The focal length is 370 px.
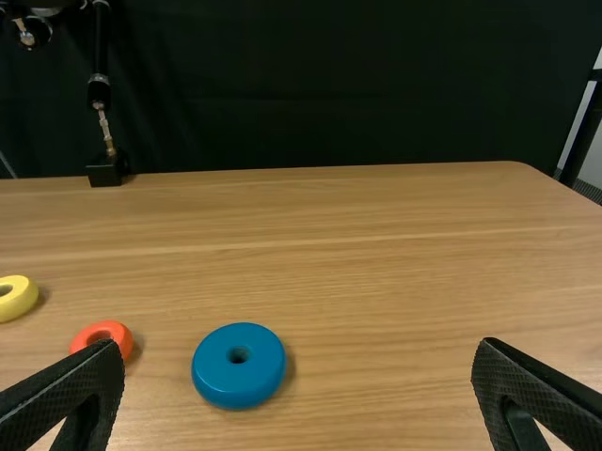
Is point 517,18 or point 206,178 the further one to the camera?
point 517,18

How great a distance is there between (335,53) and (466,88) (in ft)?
0.847

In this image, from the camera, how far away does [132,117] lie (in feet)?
2.200

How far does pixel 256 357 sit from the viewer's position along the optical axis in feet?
0.847

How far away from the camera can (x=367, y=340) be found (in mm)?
297

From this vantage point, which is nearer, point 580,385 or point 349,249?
point 580,385

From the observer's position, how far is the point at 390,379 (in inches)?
10.44

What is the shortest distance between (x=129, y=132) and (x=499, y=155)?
740mm

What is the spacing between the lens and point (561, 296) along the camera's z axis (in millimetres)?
341

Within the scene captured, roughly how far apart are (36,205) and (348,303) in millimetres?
456

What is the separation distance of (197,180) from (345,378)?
406 millimetres

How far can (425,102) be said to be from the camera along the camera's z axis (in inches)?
27.12

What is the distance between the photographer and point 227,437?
0.229 m

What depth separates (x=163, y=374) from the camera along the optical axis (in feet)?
0.882

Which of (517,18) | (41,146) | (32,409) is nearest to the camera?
(32,409)

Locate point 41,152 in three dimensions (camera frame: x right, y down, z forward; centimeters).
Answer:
(-47.5, -14.0, 67.8)

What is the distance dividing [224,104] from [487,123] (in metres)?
0.514

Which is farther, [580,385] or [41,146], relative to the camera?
[41,146]

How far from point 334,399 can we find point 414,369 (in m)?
0.067

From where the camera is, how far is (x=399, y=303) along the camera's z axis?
1.100 feet

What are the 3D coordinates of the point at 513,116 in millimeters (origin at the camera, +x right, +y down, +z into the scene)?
(431, -218, 713)

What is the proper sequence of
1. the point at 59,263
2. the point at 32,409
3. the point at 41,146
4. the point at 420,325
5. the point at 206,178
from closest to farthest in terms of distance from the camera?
the point at 32,409 → the point at 420,325 → the point at 59,263 → the point at 206,178 → the point at 41,146

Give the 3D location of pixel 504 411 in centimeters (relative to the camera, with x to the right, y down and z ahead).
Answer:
(4.7, 4.1, 8.1)
